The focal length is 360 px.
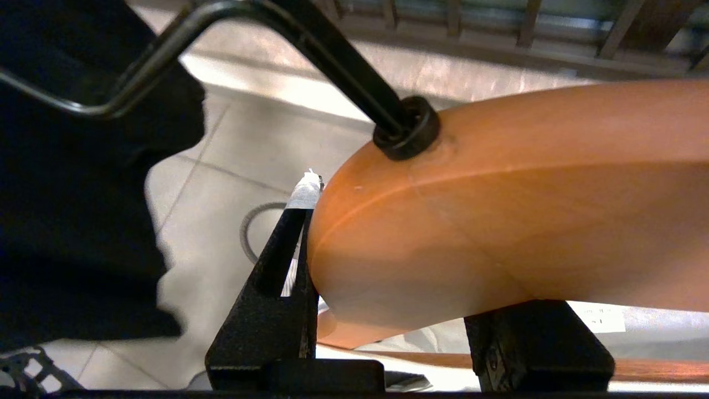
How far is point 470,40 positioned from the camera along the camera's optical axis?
0.664 metres

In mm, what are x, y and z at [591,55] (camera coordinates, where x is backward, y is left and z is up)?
(-597, -395, 241)

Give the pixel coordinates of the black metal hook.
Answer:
(332, 50)

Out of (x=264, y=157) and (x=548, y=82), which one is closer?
(x=548, y=82)

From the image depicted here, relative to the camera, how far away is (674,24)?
51.9cm

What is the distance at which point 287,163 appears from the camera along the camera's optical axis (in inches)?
41.83

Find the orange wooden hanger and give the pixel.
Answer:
(498, 210)

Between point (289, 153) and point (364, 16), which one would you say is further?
point (289, 153)

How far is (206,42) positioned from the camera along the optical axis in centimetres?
92.2

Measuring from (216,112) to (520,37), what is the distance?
952 millimetres

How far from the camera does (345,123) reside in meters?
1.004

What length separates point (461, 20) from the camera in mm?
662

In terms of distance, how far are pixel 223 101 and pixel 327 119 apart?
1.359ft

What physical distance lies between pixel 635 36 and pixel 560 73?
0.111 meters

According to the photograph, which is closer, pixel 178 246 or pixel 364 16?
pixel 364 16

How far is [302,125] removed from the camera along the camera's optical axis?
1.094 metres

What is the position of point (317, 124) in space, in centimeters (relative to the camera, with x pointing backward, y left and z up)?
(-108.0, 11.7, 22.5)

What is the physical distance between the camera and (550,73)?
644 millimetres

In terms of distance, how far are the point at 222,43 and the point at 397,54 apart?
46.7 cm
